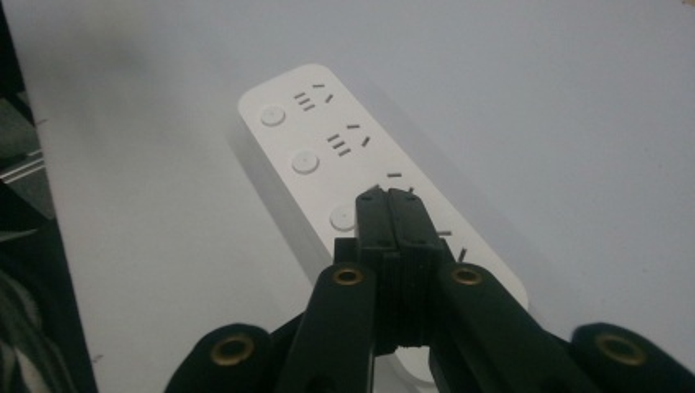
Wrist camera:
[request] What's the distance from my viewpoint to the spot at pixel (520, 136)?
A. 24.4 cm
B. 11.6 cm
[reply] A.
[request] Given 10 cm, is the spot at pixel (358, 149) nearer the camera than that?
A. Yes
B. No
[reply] B.
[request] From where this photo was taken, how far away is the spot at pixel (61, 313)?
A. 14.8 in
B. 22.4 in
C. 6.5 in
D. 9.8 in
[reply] D.
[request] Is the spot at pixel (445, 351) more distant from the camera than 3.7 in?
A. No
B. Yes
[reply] A.
